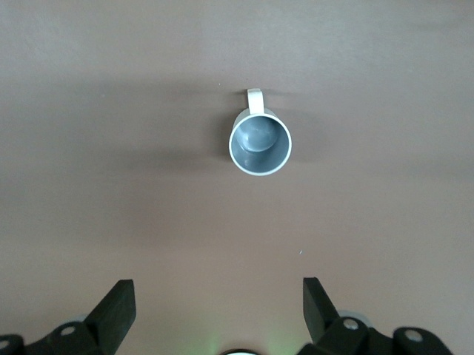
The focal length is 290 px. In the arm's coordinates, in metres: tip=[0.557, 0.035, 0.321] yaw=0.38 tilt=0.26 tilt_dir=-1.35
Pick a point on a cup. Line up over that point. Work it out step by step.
Cup: pixel (261, 138)
Going straight down, the gripper lands at: (237, 151)
Error right in the picture ≈ 0.036 m
Error up in the picture ≈ 0.006 m
Picture right, in the arm's axes = (cos(yaw), sin(yaw)) = (cos(0.38), sin(0.38)) = (0.929, 0.371)
Picture up, in the arm's axes = (-sin(yaw), cos(yaw)) = (-0.371, 0.929)
Move = error right · picture right + error up · picture up = 0.036 · (0.929, 0.371) + 0.006 · (-0.371, 0.929) = (0.031, 0.019) m
Goal = tip + move = (0.557, 0.035) + (0.031, 0.019) = (0.588, 0.054) m
Distance to move = √(0.031² + 0.019²) = 0.036 m
Lined up before moving (within 0.02 m)? 0.036 ≥ 0.02, so no
